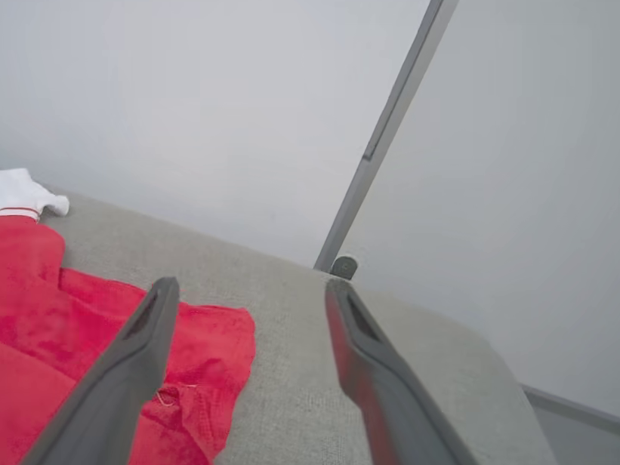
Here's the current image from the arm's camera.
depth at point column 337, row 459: 0.267 meters
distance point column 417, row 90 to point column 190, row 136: 0.341 meters
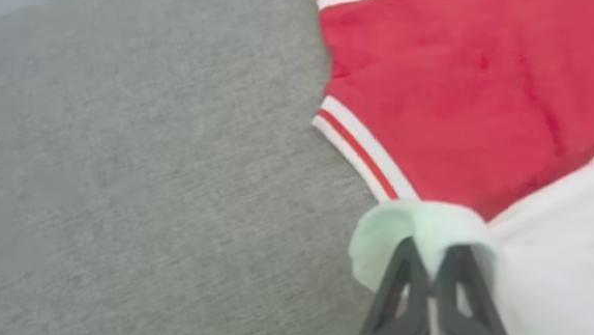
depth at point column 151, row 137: 0.249 meters
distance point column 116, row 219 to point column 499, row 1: 0.192 meters
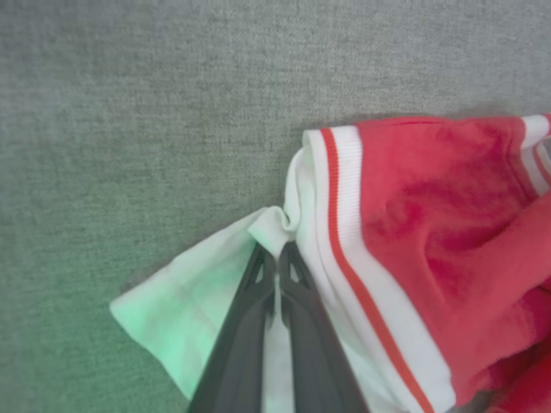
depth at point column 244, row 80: 0.084 meters
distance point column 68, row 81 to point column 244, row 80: 0.047 meters
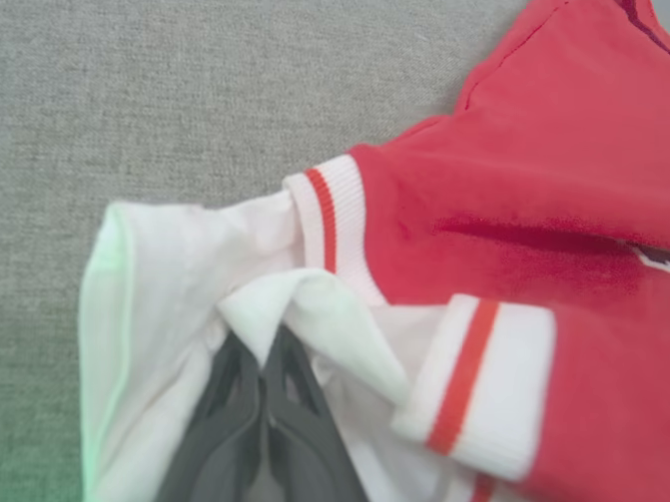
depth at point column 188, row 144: 0.119 meters
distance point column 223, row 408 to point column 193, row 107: 0.085 meters
